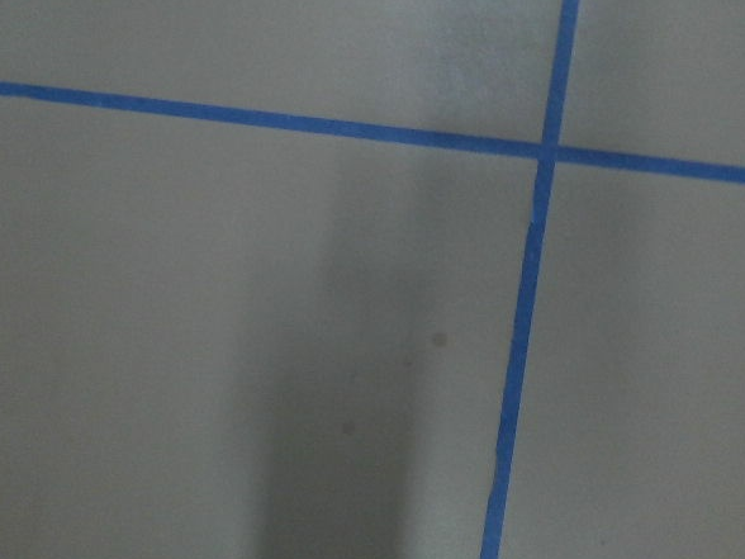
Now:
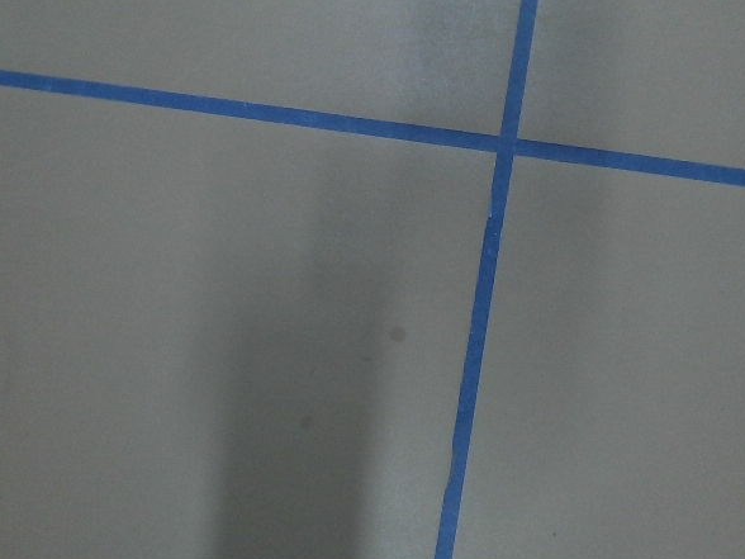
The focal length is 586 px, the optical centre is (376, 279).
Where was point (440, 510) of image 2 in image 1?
[484, 517]
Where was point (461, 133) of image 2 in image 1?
[502, 141]
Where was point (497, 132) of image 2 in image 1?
[538, 140]
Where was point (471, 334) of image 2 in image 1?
[514, 339]
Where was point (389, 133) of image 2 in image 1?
[430, 142]
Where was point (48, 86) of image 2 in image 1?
[100, 102]
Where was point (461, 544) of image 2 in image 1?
[506, 552]
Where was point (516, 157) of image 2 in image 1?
[557, 164]
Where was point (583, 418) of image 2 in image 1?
[629, 425]
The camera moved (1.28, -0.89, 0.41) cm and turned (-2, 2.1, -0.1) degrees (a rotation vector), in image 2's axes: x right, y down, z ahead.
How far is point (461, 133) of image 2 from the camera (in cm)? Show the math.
Match in image 1: (502, 141)
Lens distortion: small
With the camera's turn undone = (502, 141) rotated by (2, -2.1, 0.1) degrees = (481, 121)
Parallax in x = 481 - 461 = 20 px
Pixels from centre = 481 - 376 = 105 px
Depth = (focal length · move right - pixels from centre · move ahead) / parallax = (586 · 1.28 - 105 · 0.41) / 20 = (750.08 - 43.05) / 20 = 707.03 / 20 = 35.4 cm
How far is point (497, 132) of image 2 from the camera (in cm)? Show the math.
Match in image 1: (538, 140)
Lens distortion: small
With the camera's turn undone = (538, 140) rotated by (2, -2.1, 0.1) degrees = (517, 120)
Parallax in x = 517 - 497 = 20 px
Pixels from centre = 517 - 376 = 141 px
Depth = (focal length · move right - pixels from centre · move ahead) / parallax = (586 · 1.28 - 141 · 0.41) / 20 = (750.08 - 57.81) / 20 = 692.27 / 20 = 34.6 cm
